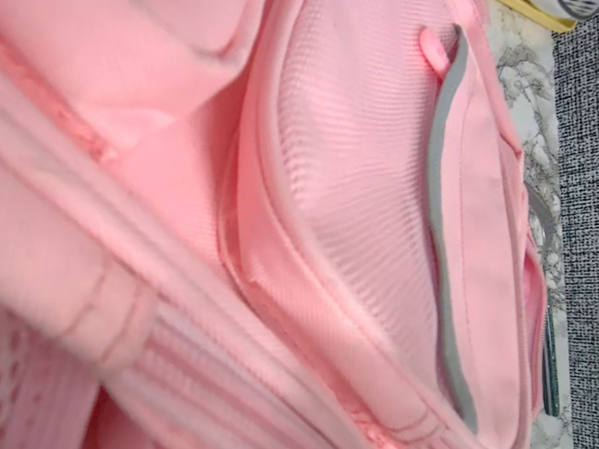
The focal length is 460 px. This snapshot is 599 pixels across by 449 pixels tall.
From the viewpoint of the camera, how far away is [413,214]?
6.49 inches

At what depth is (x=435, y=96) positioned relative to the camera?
0.679 ft

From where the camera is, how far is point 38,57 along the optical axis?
0.187 ft

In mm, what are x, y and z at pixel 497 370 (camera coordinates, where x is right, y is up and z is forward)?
(72, -53, 190)

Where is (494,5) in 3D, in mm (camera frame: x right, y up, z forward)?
(150, 163, 440)

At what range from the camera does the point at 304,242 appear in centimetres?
9.7

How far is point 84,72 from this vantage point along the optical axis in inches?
2.40

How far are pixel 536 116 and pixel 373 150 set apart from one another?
0.400m

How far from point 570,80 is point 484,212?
45.8 cm

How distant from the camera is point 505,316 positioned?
205mm

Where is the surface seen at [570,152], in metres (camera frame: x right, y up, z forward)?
(0.284, 0.068, 0.594)

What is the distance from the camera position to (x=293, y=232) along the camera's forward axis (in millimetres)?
96

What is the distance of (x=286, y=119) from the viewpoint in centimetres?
10.7

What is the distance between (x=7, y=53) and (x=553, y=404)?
518mm

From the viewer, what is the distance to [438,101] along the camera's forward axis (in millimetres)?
205

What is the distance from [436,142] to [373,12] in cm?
5.0

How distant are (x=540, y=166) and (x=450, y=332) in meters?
0.378

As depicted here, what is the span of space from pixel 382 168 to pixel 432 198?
0.032 m
